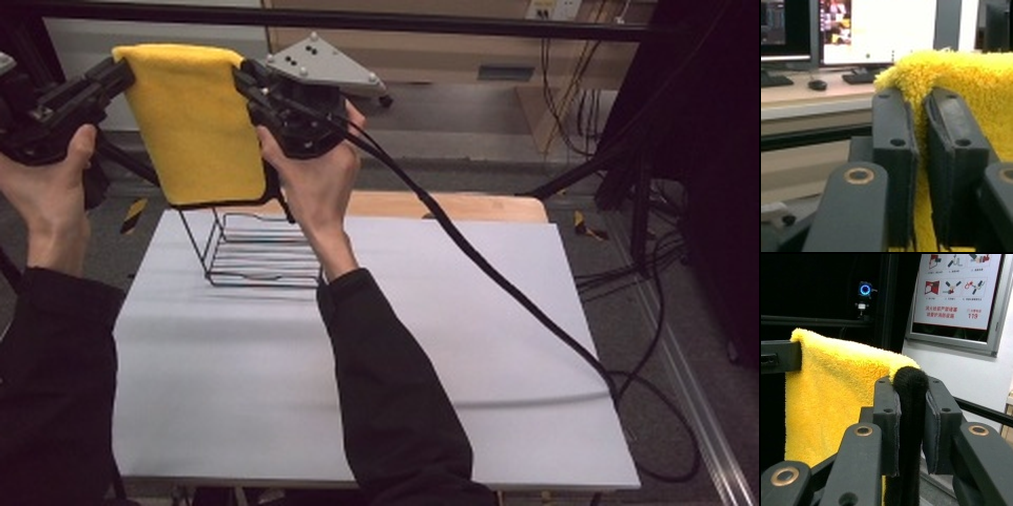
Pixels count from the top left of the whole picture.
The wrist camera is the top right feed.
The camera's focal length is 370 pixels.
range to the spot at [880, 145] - 0.08 meters
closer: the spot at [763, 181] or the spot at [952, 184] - The spot at [952, 184]
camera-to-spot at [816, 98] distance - 1.38 meters
